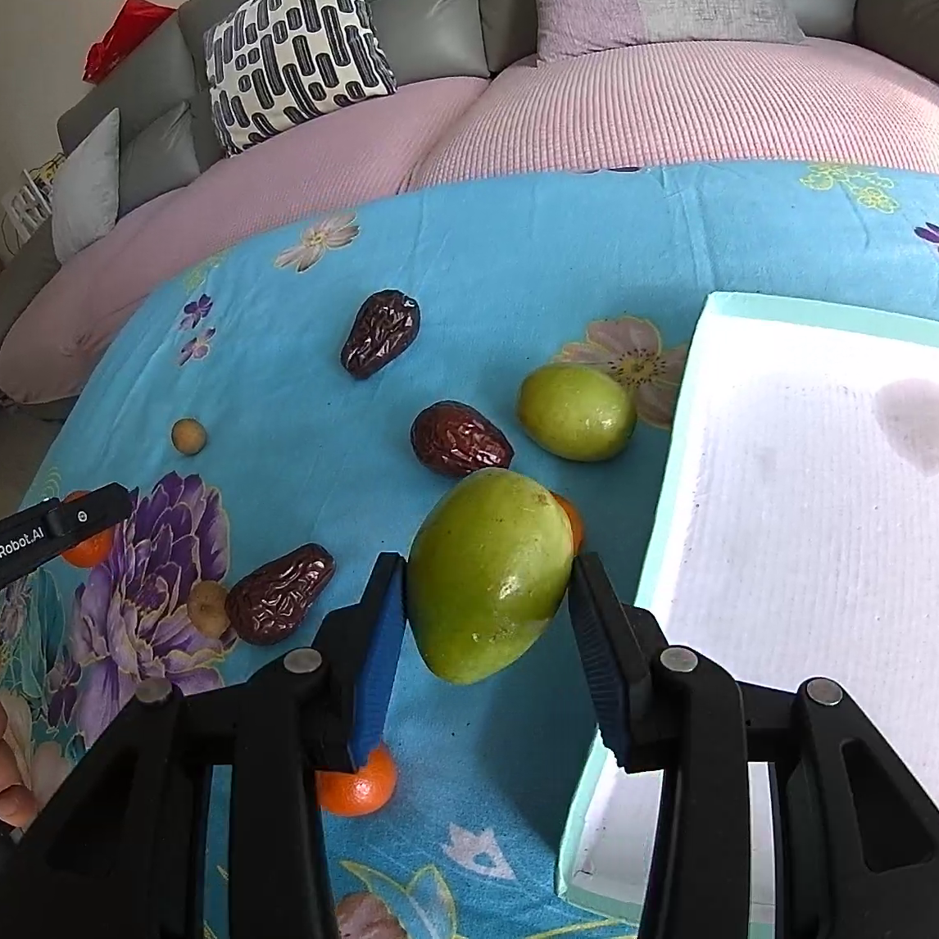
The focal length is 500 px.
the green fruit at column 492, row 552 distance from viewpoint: 0.105 m.
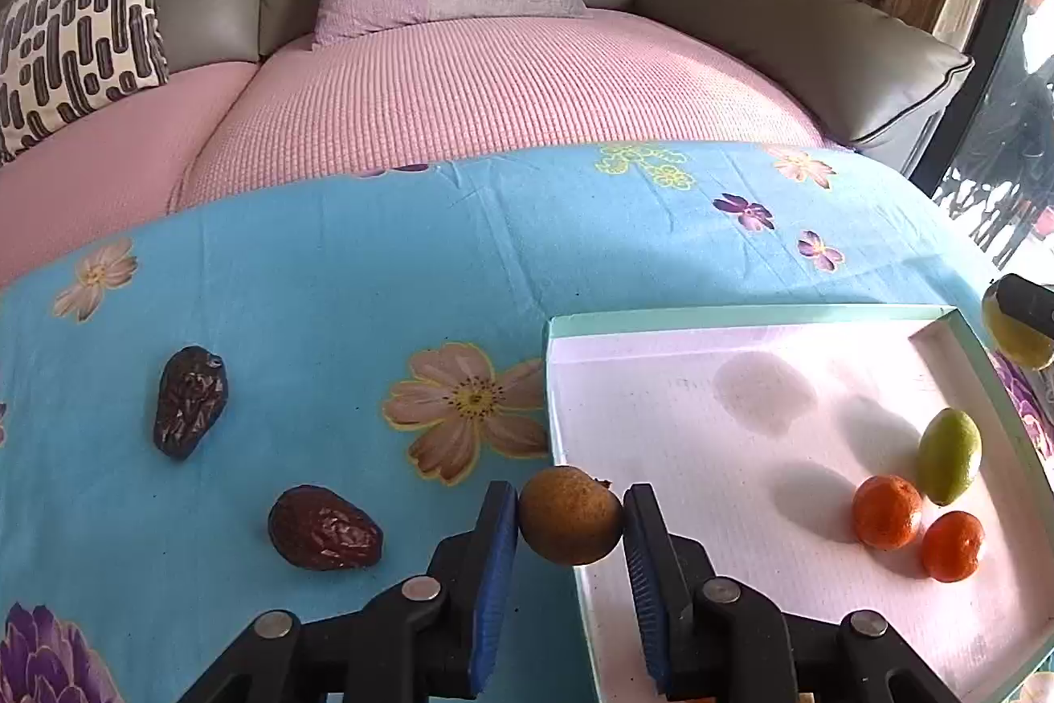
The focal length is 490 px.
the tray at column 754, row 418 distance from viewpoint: 0.229 m.
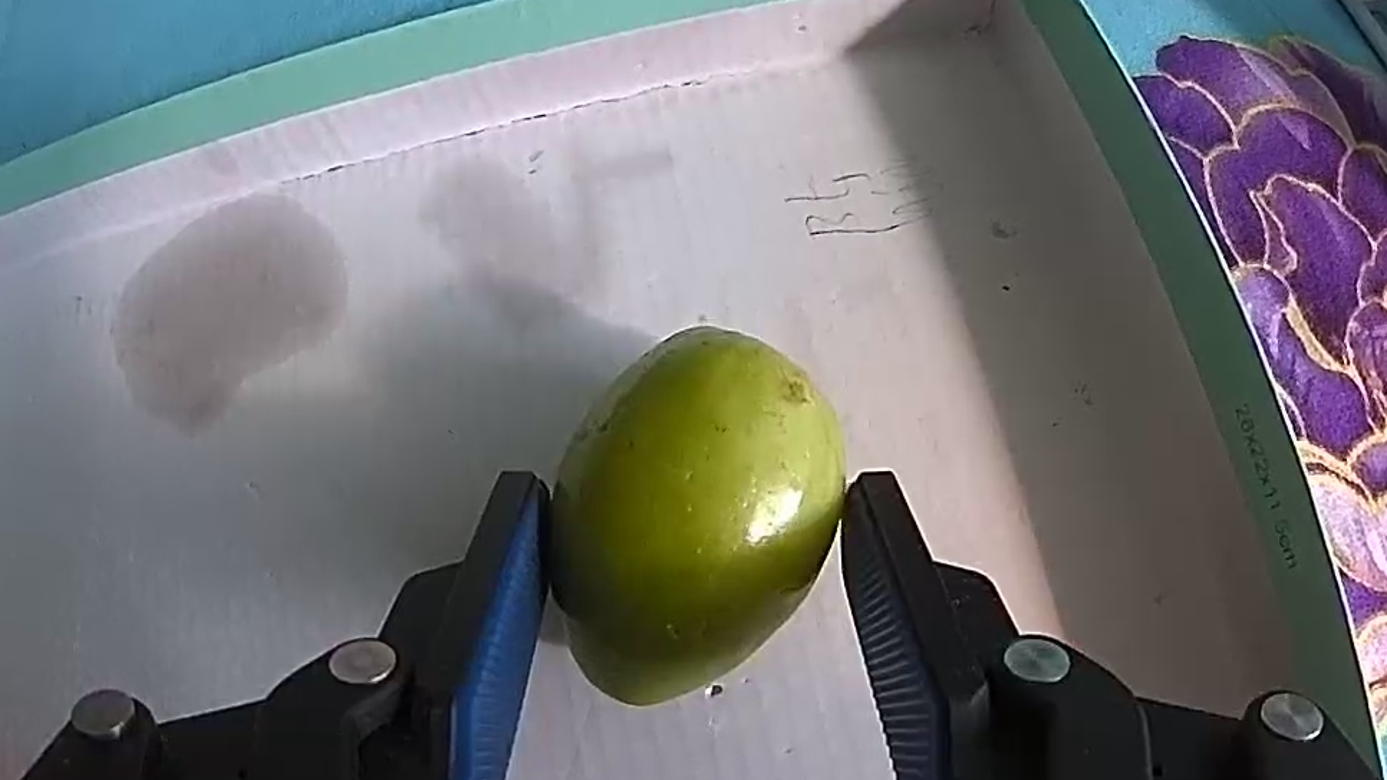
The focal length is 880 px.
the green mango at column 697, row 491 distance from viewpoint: 0.102 m.
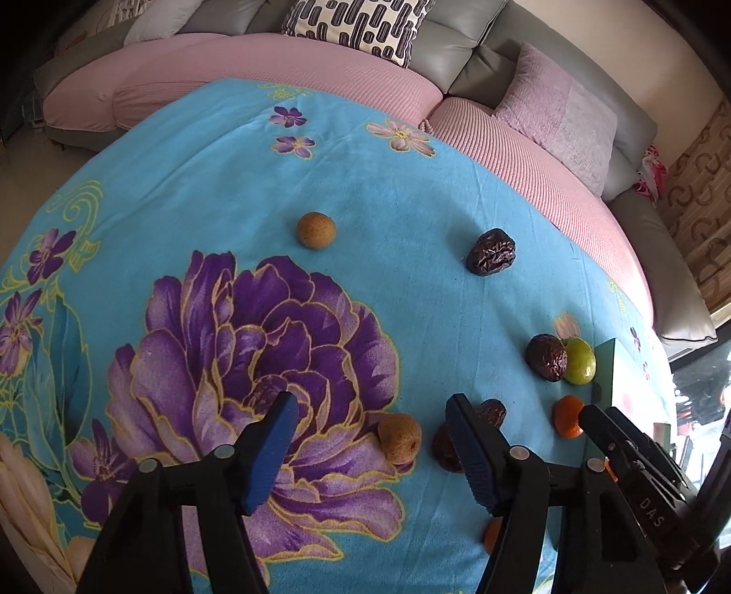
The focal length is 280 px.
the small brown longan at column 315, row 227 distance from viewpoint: 0.169 m.
